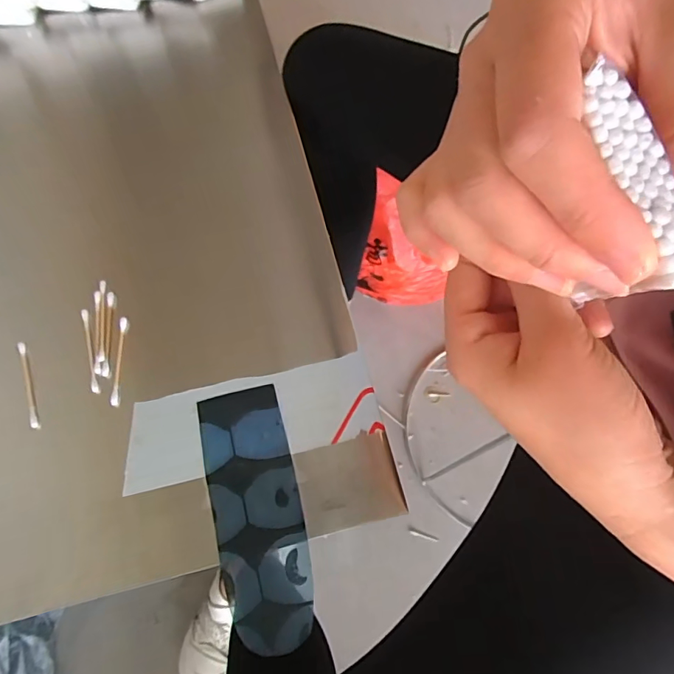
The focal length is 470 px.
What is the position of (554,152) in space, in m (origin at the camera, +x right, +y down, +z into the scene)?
(0.053, -0.045, 0.113)

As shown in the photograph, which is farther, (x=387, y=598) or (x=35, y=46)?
(x=387, y=598)

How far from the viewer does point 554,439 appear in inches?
6.93

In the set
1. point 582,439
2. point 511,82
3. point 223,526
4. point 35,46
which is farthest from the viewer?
point 35,46

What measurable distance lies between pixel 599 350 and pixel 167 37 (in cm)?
60.5

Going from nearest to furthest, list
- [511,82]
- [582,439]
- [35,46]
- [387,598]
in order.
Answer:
[511,82], [582,439], [35,46], [387,598]

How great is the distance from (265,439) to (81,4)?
52.2 cm

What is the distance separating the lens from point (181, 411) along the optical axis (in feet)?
1.150

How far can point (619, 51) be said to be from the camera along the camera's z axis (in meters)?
0.130

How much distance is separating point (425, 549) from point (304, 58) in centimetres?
69.0

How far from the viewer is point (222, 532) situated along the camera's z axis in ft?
1.055

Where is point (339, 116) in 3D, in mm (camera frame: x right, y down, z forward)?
(3, -240, 507)

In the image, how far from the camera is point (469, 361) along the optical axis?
19.0cm

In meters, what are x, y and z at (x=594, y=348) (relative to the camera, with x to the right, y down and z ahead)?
(0.094, 0.004, 0.170)

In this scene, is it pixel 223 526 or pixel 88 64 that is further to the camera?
pixel 88 64

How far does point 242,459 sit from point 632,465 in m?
0.251

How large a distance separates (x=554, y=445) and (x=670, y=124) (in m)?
0.111

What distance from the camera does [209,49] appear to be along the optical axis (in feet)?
1.891

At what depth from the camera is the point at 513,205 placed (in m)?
0.129

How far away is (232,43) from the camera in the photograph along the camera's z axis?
58.0 centimetres

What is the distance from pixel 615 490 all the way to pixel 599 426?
0.024m

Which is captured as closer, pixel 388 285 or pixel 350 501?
pixel 350 501

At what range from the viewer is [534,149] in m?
0.115
